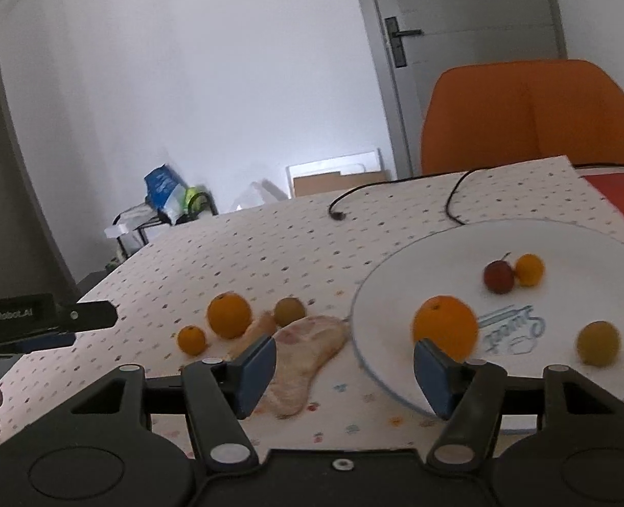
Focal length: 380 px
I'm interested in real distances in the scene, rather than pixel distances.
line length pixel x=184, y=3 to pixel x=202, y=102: 1.8ft.
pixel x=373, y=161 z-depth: 5.7ft.
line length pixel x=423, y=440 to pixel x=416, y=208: 1.1ft.
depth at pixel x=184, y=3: 5.2ft.
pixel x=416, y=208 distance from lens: 1.5ft.
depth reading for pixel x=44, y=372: 1.1ft.
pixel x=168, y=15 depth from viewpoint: 5.3ft.
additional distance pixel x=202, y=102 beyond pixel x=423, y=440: 5.3ft.
